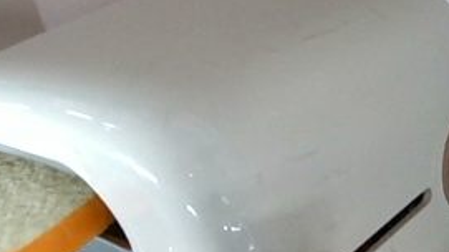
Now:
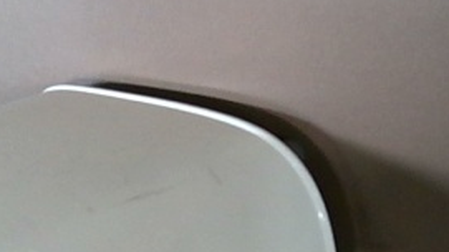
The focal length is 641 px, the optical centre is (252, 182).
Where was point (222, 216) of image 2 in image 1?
[395, 51]
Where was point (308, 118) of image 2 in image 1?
out of view
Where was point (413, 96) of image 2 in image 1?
out of view
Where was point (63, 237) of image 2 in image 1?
[256, 75]
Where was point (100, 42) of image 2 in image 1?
out of view
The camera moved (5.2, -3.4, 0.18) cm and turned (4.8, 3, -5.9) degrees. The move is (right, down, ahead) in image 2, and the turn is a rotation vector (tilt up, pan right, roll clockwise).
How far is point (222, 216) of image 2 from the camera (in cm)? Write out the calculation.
Same point in image 1: (395, 51)
Lens distortion: small
Without the rotation = (395, 51) rotated by (-4.8, -3, 5.9) degrees = (368, 120)
Parallax in x = 368 - 222 = 146 px
Pixels from centre = 368 - 252 = 116 px
Depth = (focal length × move right - pixels from centre × move ahead) / parallax = (641 × 5.2 - 116 × 0.18) / 146 = (3333.2 - 20.88) / 146 = 3312.32 / 146 = 22.7 cm
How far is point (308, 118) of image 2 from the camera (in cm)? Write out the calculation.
Same point in image 1: out of view, so can't triangulate
Estimated depth ≈ 26.4 cm
